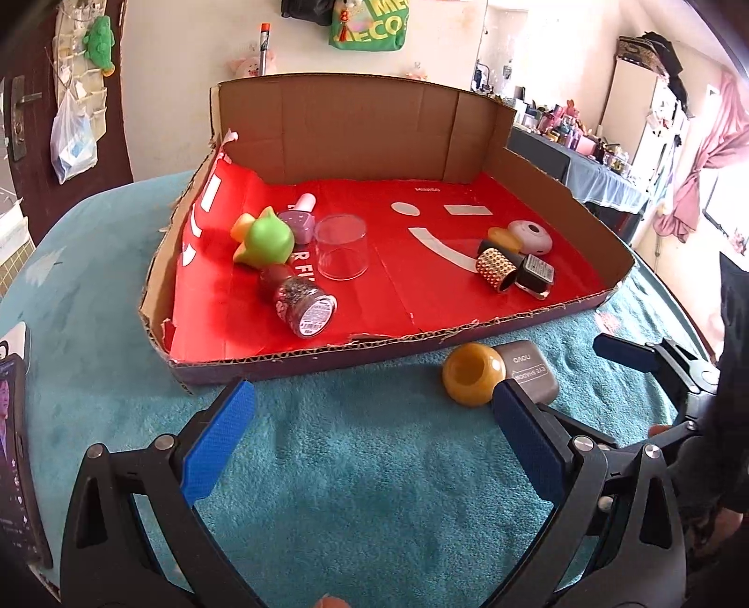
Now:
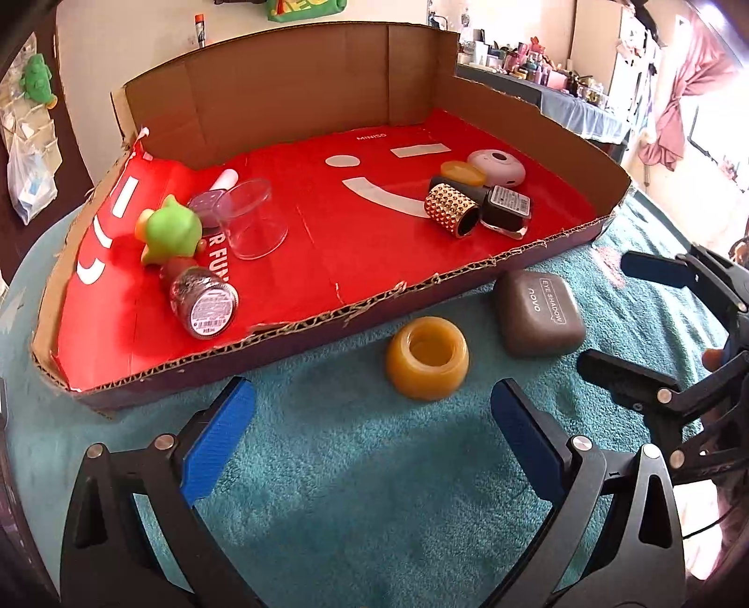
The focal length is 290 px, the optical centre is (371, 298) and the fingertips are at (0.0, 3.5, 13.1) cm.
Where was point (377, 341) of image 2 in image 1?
[438, 360]
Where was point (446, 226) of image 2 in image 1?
[491, 282]
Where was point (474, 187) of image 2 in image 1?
[512, 253]
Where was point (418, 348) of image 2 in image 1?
[469, 368]
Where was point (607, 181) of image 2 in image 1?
[614, 260]
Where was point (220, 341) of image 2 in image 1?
[318, 342]
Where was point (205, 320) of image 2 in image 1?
[309, 323]
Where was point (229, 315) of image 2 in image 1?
[324, 323]
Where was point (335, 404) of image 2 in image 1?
[407, 402]
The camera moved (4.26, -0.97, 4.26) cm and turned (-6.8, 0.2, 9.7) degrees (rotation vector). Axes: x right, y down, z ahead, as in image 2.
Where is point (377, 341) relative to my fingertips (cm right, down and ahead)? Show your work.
In image 1: (438, 360)
Lens distortion: too large to triangulate
Depth: about 13.3 cm
Right of the camera = (x - centre x) * depth / focal length = (377 - 371) * 13.3 / 290 = 0.3 cm
Down from the camera = (y - centre y) * depth / focal length = (341 - 298) * 13.3 / 290 = 2.0 cm
From the fingertips = (right, down, depth) - fingertips = (0.3, 2.0, 13.3) - (0.0, 3.5, 13.1) = (0.3, -1.5, 0.2) cm
Between the fingers? maybe
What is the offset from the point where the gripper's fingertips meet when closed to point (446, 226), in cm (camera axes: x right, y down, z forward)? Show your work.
In image 1: (491, 282)
Lens distortion: too large to triangulate
Depth: about 17.3 cm
Right of the camera: about 4.7 cm
Down from the camera: about -4.5 cm
From the fingertips = (right, down, depth) - fingertips = (4.7, -4.5, 17.3) - (0.0, 3.5, 13.1) = (4.7, -8.0, 4.2) cm
Between the fingers? no
